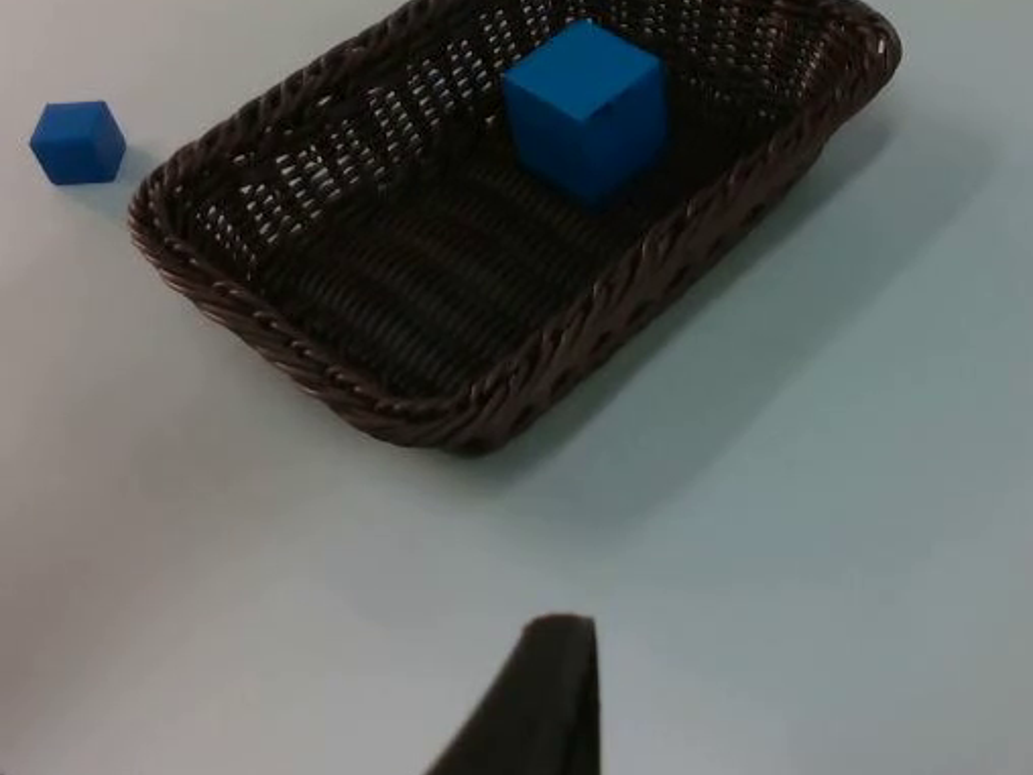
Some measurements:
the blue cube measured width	78 mm
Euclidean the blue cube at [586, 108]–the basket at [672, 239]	81 mm
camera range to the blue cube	505 mm
